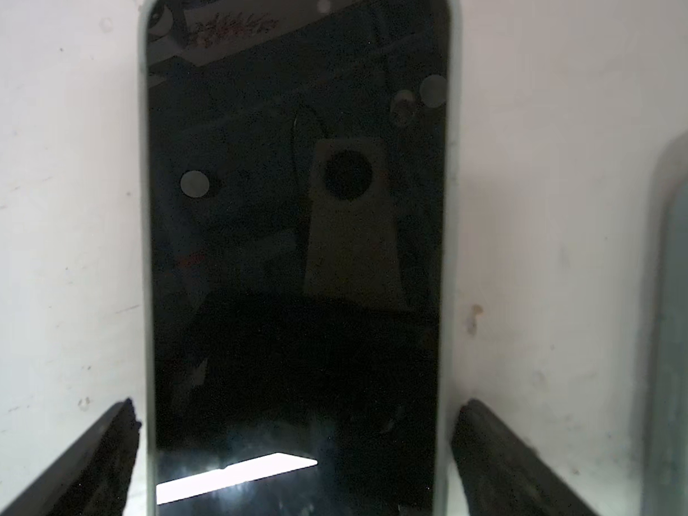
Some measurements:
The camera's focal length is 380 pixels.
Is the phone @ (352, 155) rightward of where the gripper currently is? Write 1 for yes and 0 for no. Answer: 1
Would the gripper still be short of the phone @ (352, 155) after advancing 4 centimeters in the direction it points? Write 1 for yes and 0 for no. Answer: 0
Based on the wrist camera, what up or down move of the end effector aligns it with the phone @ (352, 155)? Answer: Roughly 5.9 centimeters up.
